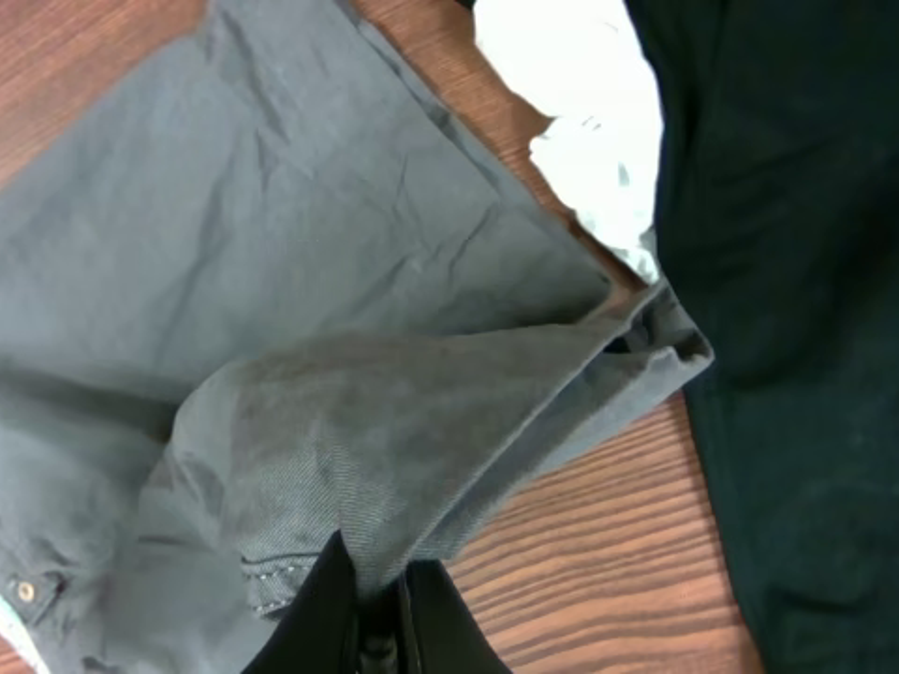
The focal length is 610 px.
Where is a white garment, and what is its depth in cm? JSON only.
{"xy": [559, 45], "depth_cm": 28.7}
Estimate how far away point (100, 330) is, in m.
0.388
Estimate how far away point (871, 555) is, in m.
0.310
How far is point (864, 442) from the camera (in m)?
0.304
